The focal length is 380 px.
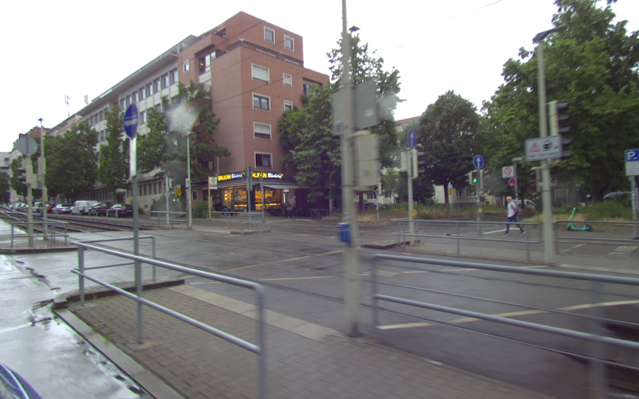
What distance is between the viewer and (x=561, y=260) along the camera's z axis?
28.6 feet

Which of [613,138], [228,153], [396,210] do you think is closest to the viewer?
[613,138]

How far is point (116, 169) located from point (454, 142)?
40478mm

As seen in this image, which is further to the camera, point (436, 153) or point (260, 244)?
point (436, 153)

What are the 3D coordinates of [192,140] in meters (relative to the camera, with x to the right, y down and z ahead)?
(-11.11, -4.98, 33.73)

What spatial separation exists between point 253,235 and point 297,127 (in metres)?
19.7

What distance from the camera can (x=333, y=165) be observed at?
28.2m

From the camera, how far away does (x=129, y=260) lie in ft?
35.2

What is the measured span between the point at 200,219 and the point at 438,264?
90.0ft

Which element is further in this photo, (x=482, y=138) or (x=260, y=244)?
(x=482, y=138)

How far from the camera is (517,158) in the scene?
68.3 ft

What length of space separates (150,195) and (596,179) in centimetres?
4867

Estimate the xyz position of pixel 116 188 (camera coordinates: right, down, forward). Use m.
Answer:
(-26.20, -1.40, 49.83)

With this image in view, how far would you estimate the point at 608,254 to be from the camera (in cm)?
1031

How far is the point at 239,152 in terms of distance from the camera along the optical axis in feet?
119

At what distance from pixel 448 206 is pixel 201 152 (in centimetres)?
2343

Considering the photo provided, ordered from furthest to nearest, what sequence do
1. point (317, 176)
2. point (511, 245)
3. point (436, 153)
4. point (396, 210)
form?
point (436, 153), point (396, 210), point (317, 176), point (511, 245)

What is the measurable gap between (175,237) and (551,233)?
1673 cm

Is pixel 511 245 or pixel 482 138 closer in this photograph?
pixel 511 245

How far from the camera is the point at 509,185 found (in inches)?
830

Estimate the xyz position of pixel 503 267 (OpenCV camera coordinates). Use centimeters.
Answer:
(403, 144, 829)

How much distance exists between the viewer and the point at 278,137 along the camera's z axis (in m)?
38.8

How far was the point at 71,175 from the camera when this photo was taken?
185 feet
